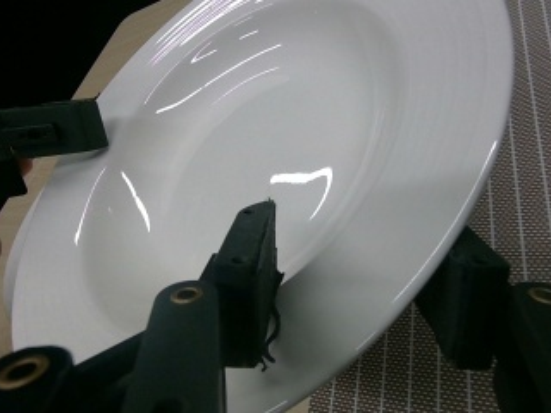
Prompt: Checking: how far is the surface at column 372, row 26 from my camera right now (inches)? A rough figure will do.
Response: Approximately 5 inches

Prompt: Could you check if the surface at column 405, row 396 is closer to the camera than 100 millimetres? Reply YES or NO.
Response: NO

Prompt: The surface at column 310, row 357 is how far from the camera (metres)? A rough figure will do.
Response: Approximately 0.08 metres

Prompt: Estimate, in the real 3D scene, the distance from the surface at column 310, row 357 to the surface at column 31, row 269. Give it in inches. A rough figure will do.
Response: Approximately 6 inches

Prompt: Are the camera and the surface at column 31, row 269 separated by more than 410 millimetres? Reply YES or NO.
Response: NO

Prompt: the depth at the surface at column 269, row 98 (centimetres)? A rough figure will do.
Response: Approximately 18 centimetres

